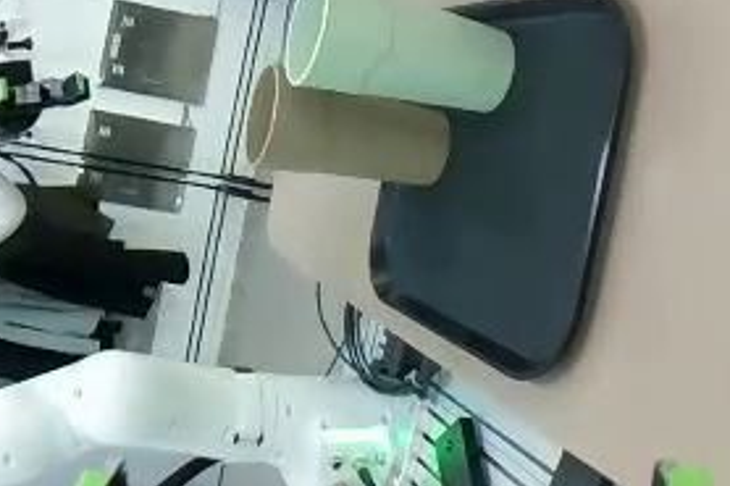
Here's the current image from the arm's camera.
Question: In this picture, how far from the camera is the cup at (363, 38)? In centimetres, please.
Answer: I'd estimate 64.5cm.

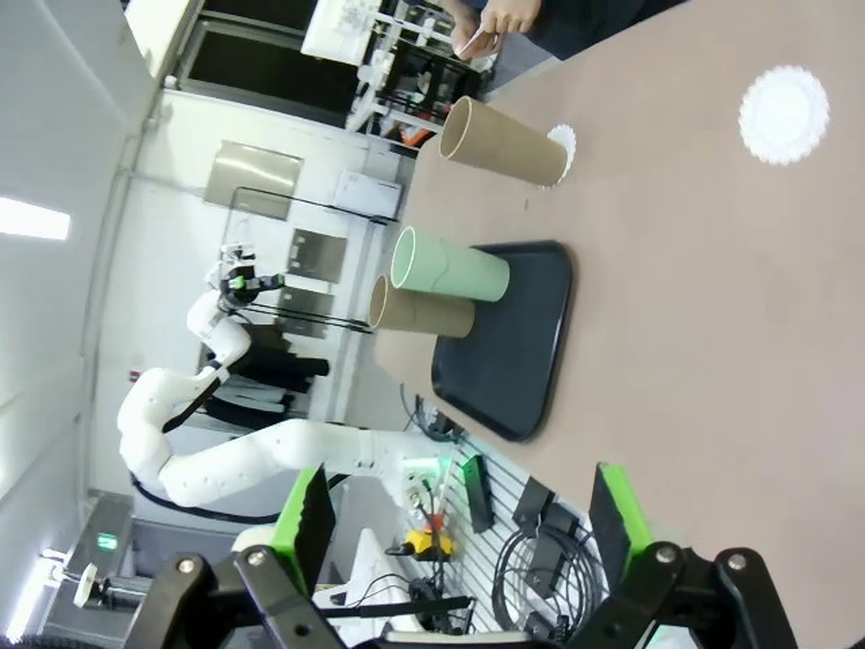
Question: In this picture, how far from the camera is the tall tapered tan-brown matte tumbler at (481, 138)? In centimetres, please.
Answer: I'd estimate 55.2cm.

